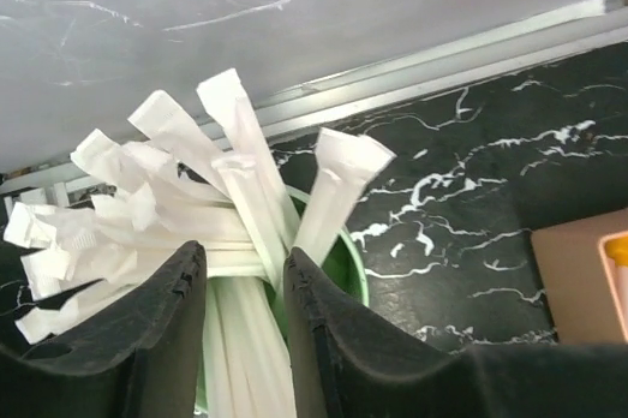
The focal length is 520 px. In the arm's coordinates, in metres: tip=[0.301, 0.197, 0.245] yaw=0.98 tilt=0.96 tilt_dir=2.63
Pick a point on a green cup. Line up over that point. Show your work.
Green cup: at (342, 266)
Where the gripper would land: (253, 253)
Offset right in the picture ≈ 0.033 m
Offset up in the picture ≈ -0.007 m
Picture right, in the arm's axes = (cos(yaw), sin(yaw)) = (cos(0.98), sin(0.98)) = (0.557, 0.830)
Picture up, in the arm's axes = (-sin(yaw), cos(yaw)) = (-0.830, 0.557)
Move = offset right * picture right + offset up * picture up = 0.033 * (0.557, 0.830) + (-0.007) * (-0.830, 0.557) = (0.024, 0.023) m
New position = tip + move = (0.301, 0.197) + (0.024, 0.023) = (0.325, 0.220) m
Length of the move = sqrt(0.024^2 + 0.023^2) = 0.033 m
Already lined up (within 0.02 m)? 0.033 >= 0.02, so no
